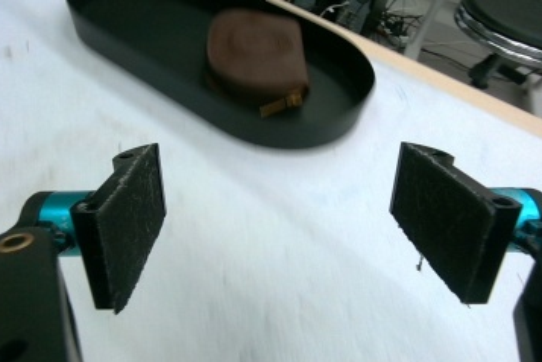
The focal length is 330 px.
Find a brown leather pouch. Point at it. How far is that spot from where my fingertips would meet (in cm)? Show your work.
Where the fingertips would meet: at (277, 201), depth ≈ 11.2 cm
Brown leather pouch: at (257, 58), depth ≈ 26.5 cm
Ahead = object depth − fingertip depth = 26.5 − 11.2 = 15.3 cm
Right of the fingertips ≈ -0.4 cm
Down from the fingertips ≈ -10.6 cm
Total distance = √(ahead² + right² + down²) = √(15.3² + (-0.4)² + (-10.6)²) = 18.6 cm
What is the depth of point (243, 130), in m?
0.23
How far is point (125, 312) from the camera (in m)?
0.16
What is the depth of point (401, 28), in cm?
181.5
